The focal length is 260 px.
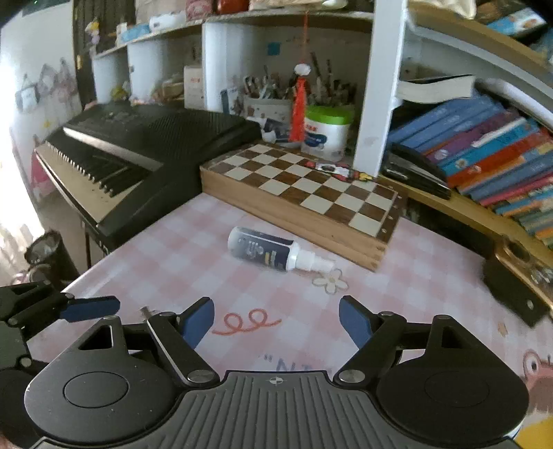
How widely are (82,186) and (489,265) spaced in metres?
0.69

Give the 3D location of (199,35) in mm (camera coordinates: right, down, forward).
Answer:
(-283, -735, 681)

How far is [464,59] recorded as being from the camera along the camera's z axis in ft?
1.08

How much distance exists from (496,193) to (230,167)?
453 mm

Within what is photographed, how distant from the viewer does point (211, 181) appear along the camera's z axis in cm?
37.1

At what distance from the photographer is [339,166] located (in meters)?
0.38

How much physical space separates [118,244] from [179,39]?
2.846 ft

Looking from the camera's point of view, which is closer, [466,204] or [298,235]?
[298,235]

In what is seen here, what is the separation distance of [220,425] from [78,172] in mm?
618

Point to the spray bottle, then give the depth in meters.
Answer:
(266, 249), 0.271 meters

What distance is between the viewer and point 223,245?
311mm

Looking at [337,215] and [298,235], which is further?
[298,235]

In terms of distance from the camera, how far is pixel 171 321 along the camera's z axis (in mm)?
90

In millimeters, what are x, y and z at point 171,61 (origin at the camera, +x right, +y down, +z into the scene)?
(-399, -669, 743)

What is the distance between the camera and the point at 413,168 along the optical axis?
370 millimetres

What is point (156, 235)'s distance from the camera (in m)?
0.32

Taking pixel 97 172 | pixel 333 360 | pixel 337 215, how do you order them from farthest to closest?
pixel 97 172, pixel 337 215, pixel 333 360

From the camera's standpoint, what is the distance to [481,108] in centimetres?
27.5
